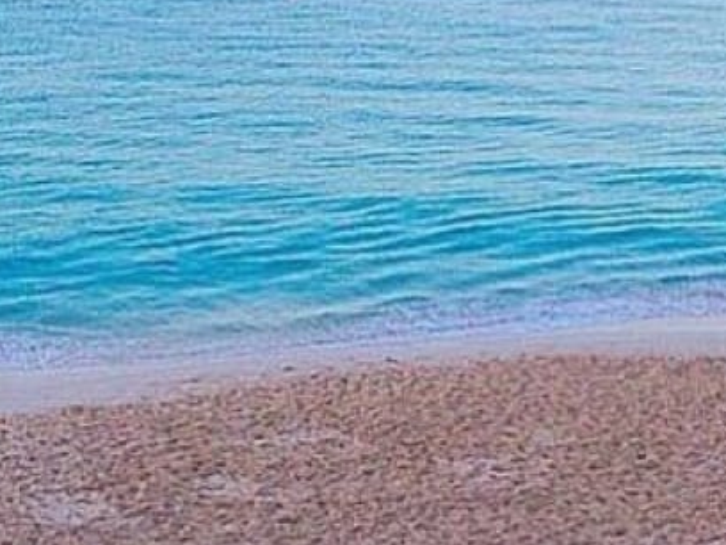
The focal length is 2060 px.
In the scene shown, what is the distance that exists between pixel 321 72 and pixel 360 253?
12704 mm

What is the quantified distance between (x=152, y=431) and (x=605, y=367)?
3.84m

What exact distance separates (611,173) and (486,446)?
1279 centimetres

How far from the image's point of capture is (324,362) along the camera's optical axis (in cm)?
1684

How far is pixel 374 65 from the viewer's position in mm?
34228

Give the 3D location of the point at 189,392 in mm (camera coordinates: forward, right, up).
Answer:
(15516, -1308, -907)

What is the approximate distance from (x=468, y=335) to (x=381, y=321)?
104 centimetres

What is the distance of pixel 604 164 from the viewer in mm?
26025

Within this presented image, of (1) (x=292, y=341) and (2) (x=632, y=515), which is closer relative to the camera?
(2) (x=632, y=515)

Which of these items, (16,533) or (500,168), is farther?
(500,168)

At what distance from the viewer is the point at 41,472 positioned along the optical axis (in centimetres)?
1250

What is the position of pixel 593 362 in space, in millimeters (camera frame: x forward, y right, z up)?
(16065, 1766, -692)

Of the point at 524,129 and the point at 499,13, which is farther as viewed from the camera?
the point at 499,13

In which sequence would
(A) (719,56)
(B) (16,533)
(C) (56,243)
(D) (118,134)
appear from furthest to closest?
1. (A) (719,56)
2. (D) (118,134)
3. (C) (56,243)
4. (B) (16,533)

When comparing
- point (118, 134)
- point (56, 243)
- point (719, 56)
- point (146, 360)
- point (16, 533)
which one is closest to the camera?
point (16, 533)

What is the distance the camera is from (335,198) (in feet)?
77.8

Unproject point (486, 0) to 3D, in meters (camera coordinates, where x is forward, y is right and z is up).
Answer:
(42.60, 2.51, 5.55)

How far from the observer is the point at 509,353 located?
55.3ft

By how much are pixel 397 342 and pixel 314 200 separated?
244 inches

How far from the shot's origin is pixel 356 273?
67.2 feet

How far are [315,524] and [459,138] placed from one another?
16.9 m

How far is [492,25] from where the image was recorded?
1528 inches

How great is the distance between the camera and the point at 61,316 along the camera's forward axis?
1906 cm
